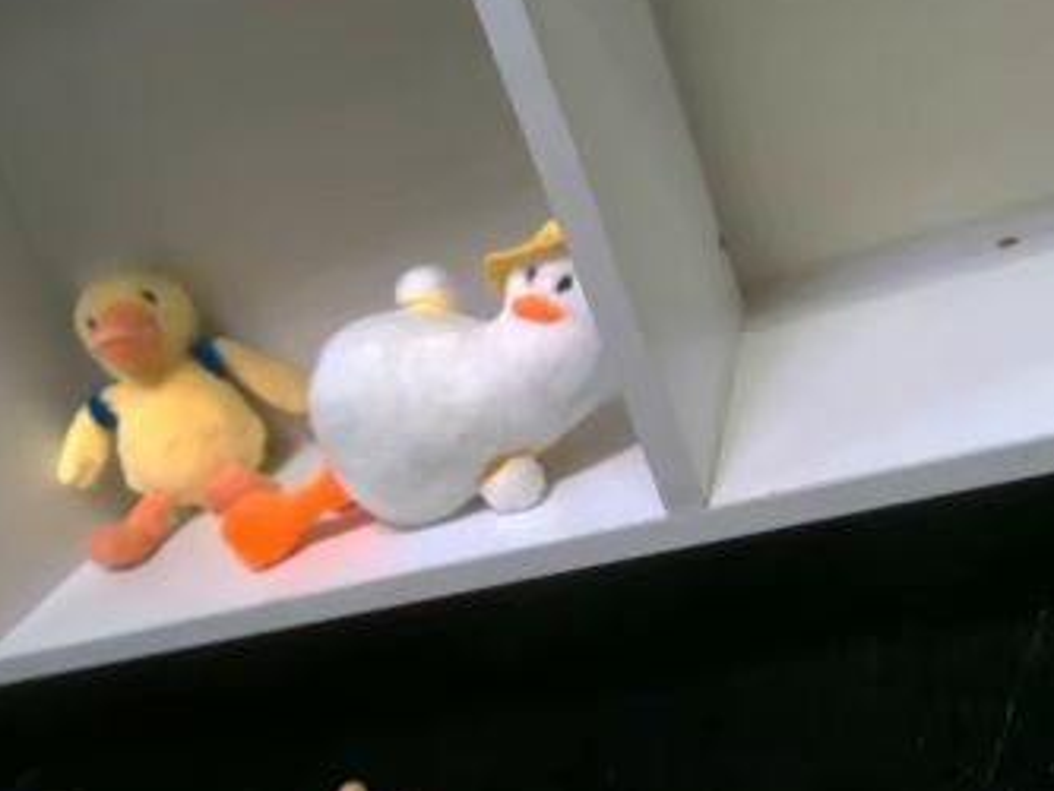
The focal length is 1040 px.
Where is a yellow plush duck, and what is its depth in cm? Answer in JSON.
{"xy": [172, 412], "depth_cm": 46.0}
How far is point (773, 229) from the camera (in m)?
0.480
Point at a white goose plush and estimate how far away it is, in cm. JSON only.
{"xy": [454, 390], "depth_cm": 34.4}
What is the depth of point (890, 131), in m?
0.451
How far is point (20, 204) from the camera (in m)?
0.497
